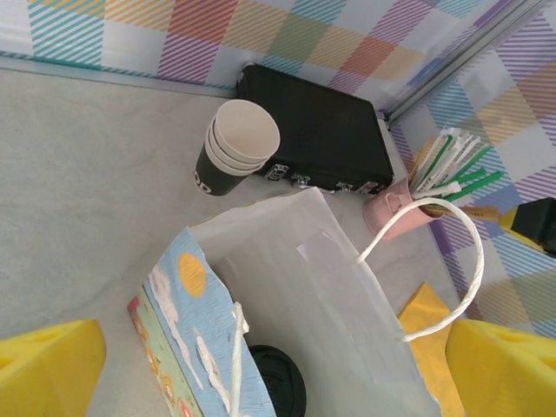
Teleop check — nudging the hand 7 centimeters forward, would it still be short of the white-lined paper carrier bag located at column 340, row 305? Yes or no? yes
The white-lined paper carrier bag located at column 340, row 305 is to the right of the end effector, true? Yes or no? yes
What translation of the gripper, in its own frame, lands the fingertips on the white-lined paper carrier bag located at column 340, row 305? right 5.6 centimeters / down 12.7 centimeters / forward 15.5 centimeters
